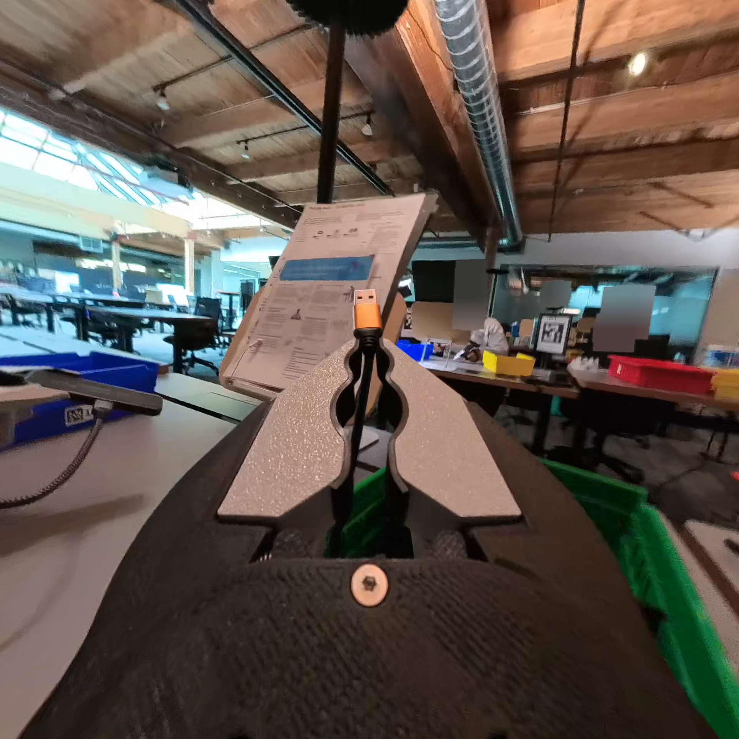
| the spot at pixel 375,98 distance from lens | 2.44 metres. |
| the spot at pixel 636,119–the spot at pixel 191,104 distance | 5.27 metres. |
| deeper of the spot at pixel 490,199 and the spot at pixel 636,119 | The spot at pixel 490,199. |
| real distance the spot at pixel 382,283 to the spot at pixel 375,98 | 2.77 metres. |
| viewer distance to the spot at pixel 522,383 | 1.47 metres. |
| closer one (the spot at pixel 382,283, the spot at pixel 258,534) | The spot at pixel 258,534. |
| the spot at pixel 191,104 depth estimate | 4.11 metres. |
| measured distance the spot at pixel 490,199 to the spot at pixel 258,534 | 5.86 metres. |
